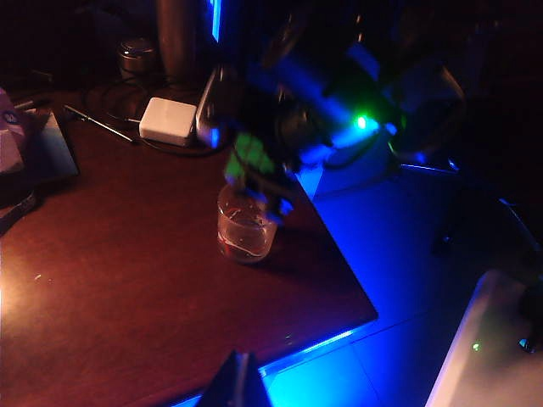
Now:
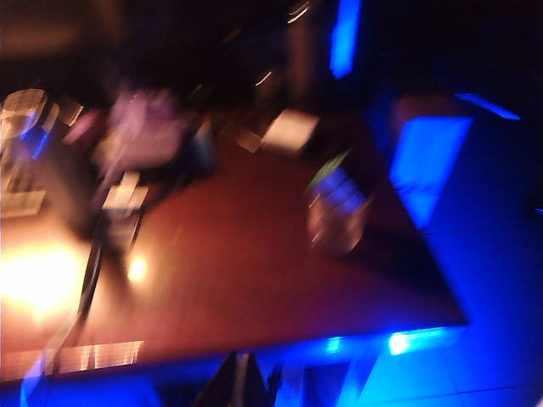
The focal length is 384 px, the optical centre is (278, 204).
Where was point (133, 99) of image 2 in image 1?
out of view
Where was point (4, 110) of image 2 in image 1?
out of view
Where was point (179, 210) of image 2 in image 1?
[37, 238]
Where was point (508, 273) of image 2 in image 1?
[380, 224]
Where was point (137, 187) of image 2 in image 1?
out of view
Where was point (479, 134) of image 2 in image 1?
hidden
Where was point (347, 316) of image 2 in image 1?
[265, 337]
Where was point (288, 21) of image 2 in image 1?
out of view
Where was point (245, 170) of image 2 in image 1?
[119, 172]
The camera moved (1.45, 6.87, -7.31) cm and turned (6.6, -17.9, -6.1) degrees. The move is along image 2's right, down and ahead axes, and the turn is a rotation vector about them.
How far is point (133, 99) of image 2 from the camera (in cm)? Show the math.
Match in image 1: out of view, so can't triangulate
Estimated depth ≈ 68.1 cm
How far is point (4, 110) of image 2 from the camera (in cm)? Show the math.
Match in image 1: out of view, so can't triangulate
Estimated depth ≈ 46.4 cm
